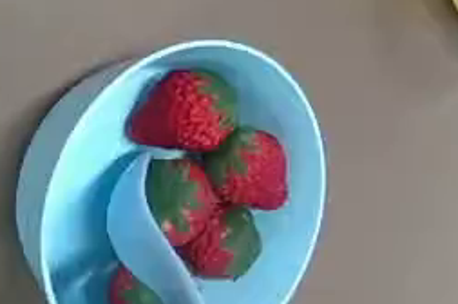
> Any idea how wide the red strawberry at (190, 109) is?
3.5 centimetres.
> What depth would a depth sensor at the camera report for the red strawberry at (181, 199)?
24.4 centimetres.
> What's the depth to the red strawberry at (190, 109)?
24.4 centimetres.
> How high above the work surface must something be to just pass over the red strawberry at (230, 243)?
3.8 centimetres.
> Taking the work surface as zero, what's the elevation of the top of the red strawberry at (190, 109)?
4.0 centimetres.
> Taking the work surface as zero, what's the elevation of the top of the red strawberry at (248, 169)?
4.5 centimetres.
